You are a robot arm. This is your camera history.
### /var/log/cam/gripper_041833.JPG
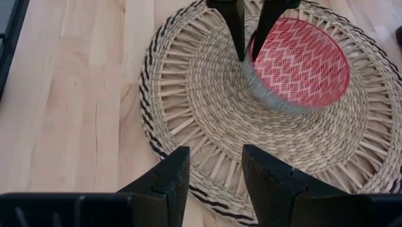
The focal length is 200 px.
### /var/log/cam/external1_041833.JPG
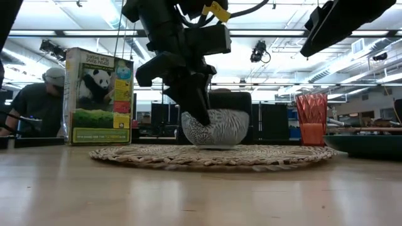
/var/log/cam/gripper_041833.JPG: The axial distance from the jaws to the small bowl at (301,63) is 17.4 centimeters.
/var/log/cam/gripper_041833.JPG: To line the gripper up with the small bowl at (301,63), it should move 12.2 centimeters to the right and 2.6 centimeters up.
